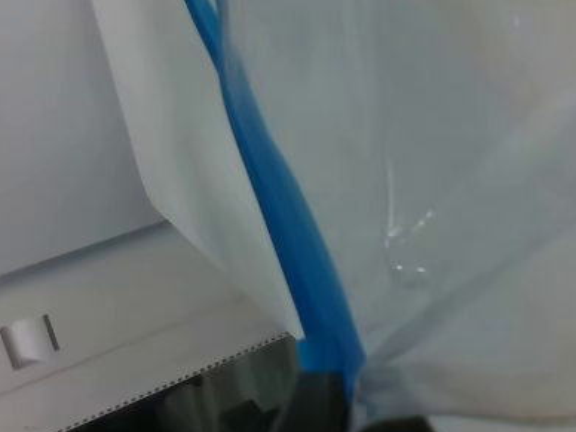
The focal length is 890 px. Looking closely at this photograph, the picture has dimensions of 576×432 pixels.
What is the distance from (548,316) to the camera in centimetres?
32.5

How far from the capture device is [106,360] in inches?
53.55

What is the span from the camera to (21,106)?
0.777 m

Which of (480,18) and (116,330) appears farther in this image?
(116,330)

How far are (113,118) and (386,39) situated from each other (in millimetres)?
490

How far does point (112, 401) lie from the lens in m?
1.396

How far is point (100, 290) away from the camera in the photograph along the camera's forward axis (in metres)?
1.304

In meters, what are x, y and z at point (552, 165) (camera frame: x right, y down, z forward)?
(0.089, -0.017, 0.297)

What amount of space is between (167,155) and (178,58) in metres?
0.131

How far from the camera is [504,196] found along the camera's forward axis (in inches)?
12.90

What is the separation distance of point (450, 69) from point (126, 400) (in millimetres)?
1168

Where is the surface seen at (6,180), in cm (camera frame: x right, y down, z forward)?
(-24.8, -3.2, 80.2)

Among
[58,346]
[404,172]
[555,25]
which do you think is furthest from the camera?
[58,346]

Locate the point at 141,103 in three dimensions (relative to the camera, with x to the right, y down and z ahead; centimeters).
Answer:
(-11.9, -9.2, 73.2)

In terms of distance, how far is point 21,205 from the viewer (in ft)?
2.686

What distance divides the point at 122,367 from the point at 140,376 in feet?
0.118

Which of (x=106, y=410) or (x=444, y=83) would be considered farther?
(x=106, y=410)

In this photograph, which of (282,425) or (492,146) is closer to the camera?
(282,425)

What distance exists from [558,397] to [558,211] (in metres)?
0.077

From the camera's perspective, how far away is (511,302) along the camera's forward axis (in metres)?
0.341

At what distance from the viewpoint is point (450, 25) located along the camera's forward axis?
12.82 inches

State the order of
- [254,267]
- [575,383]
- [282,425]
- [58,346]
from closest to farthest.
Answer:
[282,425]
[575,383]
[254,267]
[58,346]
